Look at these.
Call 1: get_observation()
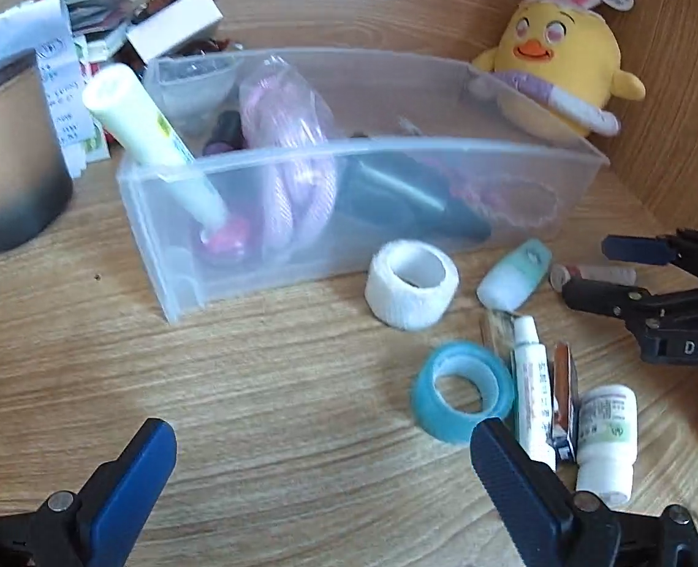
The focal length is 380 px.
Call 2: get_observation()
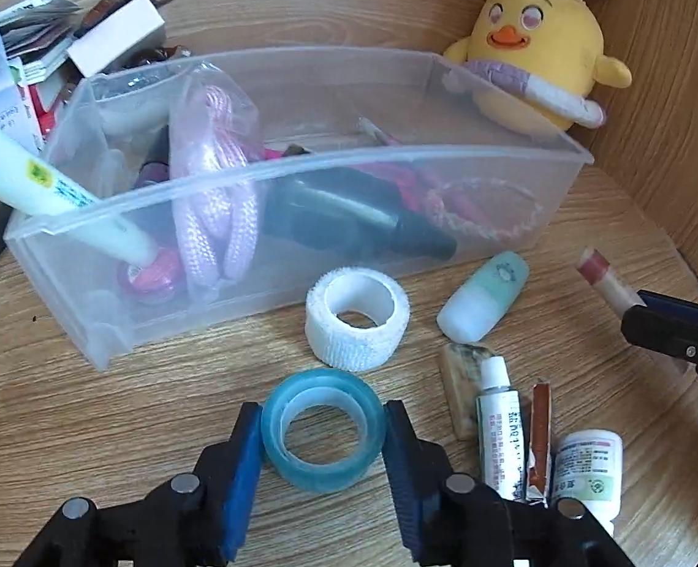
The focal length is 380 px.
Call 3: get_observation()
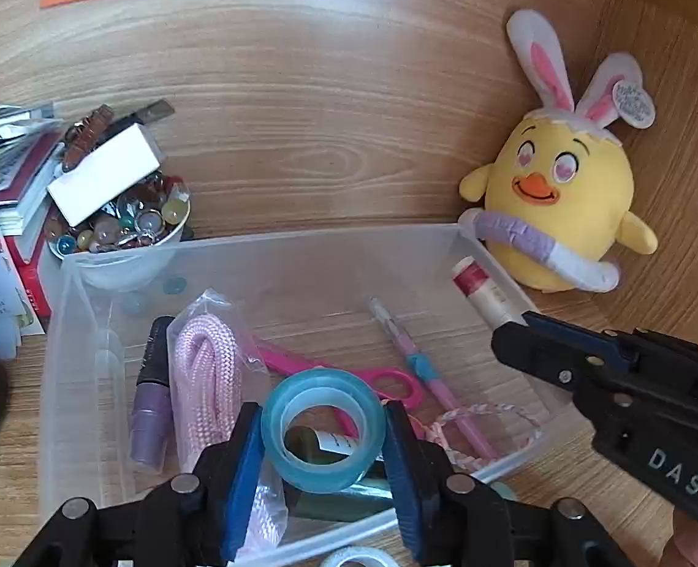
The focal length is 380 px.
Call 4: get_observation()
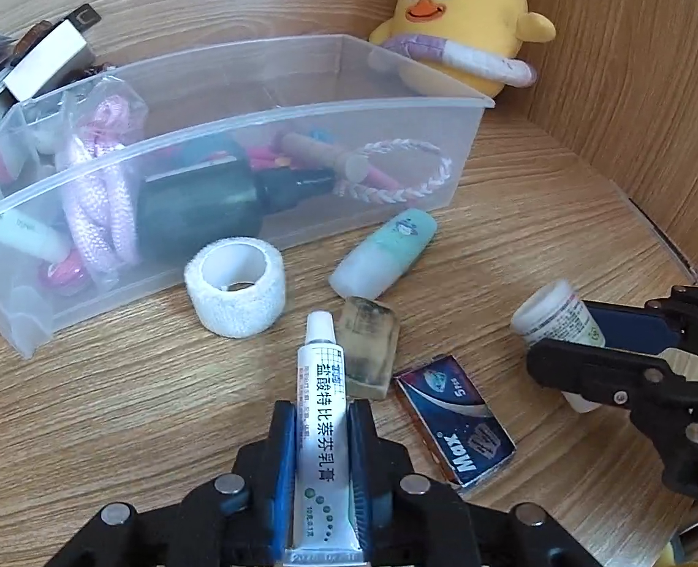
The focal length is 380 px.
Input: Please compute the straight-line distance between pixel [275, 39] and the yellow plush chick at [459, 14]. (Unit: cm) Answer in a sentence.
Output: Between pixel [275, 39] and the yellow plush chick at [459, 14], the distance is 17.1 centimetres.
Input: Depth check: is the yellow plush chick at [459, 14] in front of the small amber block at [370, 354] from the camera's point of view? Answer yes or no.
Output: No.
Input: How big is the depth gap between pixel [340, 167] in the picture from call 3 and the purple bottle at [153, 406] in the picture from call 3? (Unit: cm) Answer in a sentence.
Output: The distance from the camera to pixel [340, 167] in the picture from call 3 minus the distance to the purple bottle at [153, 406] in the picture from call 3 comes out to 18.0 centimetres.
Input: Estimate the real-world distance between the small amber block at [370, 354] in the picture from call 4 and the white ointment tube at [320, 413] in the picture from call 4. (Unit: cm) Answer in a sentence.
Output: Taking depth into account, the small amber block at [370, 354] in the picture from call 4 and the white ointment tube at [320, 413] in the picture from call 4 are 3.5 centimetres apart.
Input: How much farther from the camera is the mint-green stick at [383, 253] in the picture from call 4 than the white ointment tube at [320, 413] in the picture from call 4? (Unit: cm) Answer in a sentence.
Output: The additional distance from the camera to the mint-green stick at [383, 253] in the picture from call 4, beyond the white ointment tube at [320, 413] in the picture from call 4, is 6.2 centimetres.
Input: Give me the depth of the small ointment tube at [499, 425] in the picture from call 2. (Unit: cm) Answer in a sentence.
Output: The distance from the camera to the small ointment tube at [499, 425] in the picture from call 2 is 11.4 centimetres.
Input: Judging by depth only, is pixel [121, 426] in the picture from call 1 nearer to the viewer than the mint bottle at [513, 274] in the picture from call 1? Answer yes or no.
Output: Yes.
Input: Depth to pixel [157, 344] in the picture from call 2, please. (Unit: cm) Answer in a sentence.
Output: Judging by eye, pixel [157, 344] in the picture from call 2 is 14.5 centimetres from the camera.
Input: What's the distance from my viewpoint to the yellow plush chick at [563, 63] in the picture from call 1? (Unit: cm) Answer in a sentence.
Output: The distance between the lens and the yellow plush chick at [563, 63] in the picture from call 1 is 28.4 centimetres.
